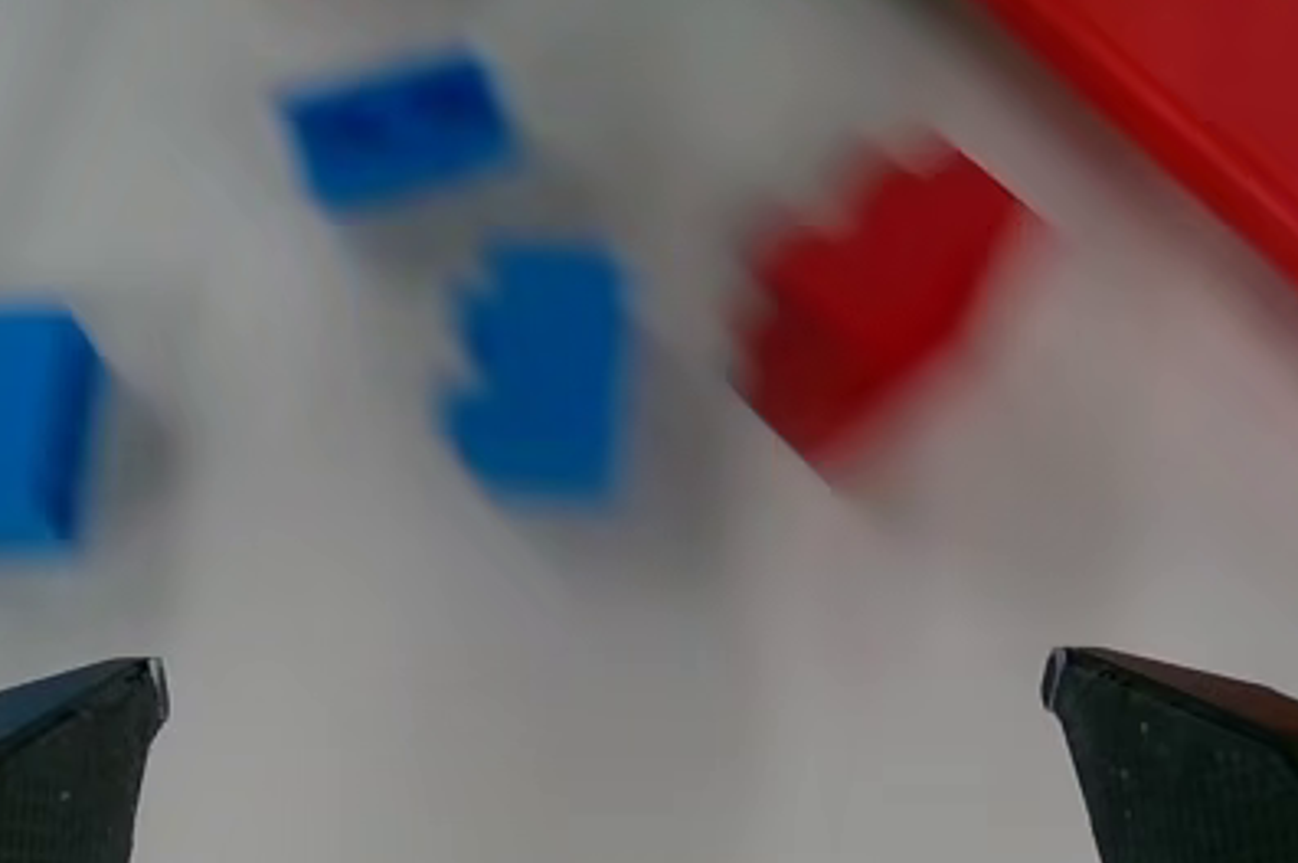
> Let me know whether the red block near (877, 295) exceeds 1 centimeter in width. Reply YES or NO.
YES
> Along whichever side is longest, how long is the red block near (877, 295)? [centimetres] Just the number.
4.4
